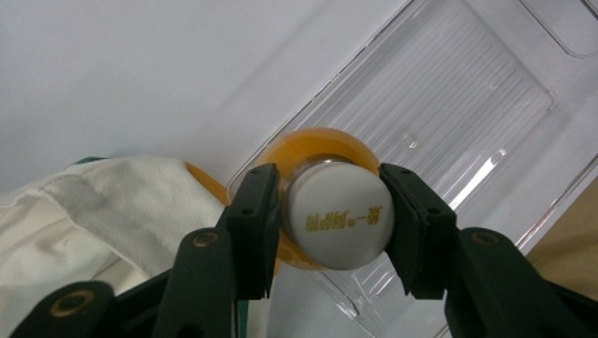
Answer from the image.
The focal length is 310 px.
Query: From this photo, how wide is the white cap at column 339, row 200?
Result: 0.031 m
Query: Compute the depth of the white cap at column 339, row 200 in camera coordinates.
Result: 0.088 m
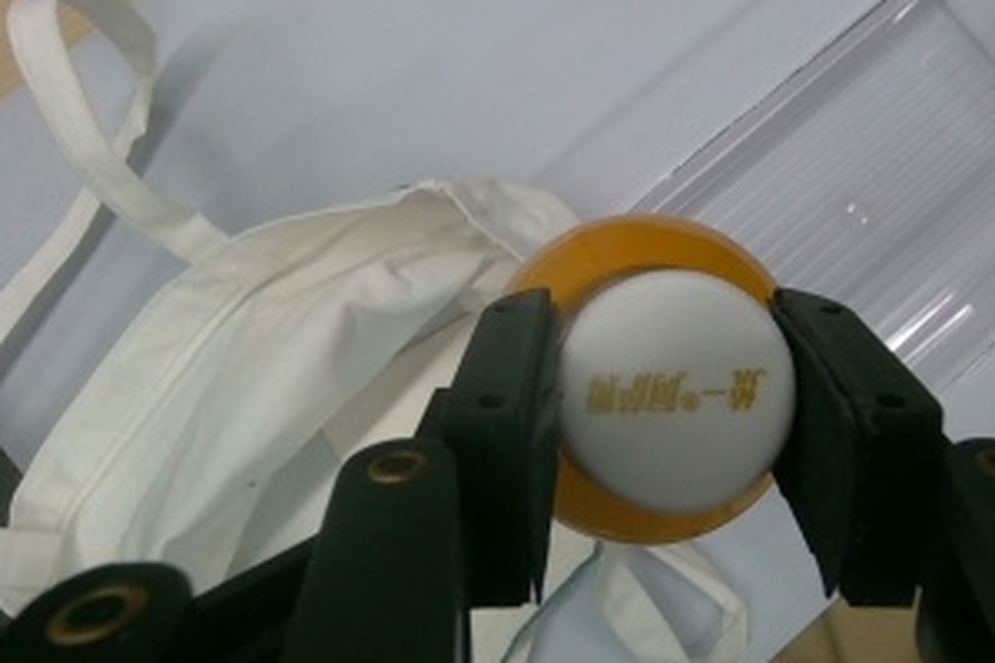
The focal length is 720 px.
Query: Compute the depth of the white cap at column 674, row 359 in camera coordinates.
Result: 0.091 m
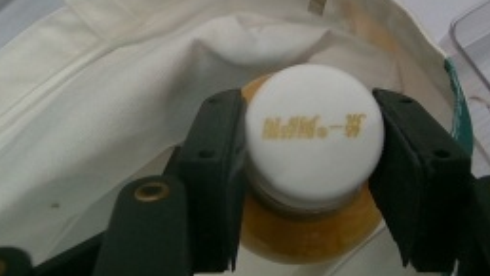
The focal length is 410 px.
Query: Compute the depth of the white cap at column 314, row 118 in camera coordinates.
Result: 0.091 m
